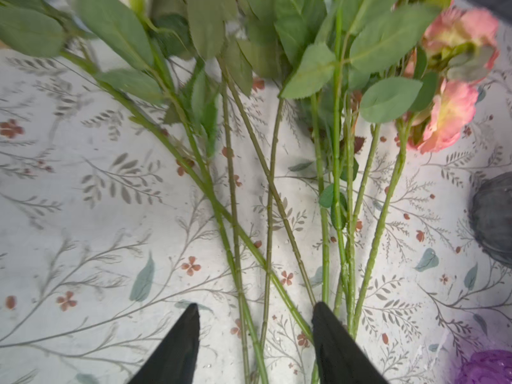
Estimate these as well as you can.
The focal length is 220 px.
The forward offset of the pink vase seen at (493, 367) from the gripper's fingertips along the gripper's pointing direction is 46 mm.
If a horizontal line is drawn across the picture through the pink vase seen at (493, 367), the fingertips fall above it.
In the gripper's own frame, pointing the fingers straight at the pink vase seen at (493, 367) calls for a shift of 221 mm to the right and 137 mm down.
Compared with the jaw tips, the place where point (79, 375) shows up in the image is lower.
